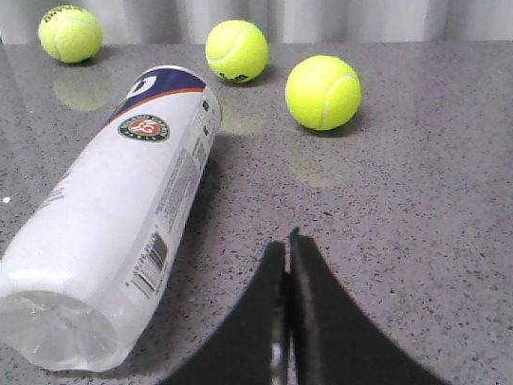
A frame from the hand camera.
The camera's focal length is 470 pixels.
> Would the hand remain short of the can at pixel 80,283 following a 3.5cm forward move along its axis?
Yep.
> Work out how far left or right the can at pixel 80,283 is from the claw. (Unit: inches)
Left: 3.4in.
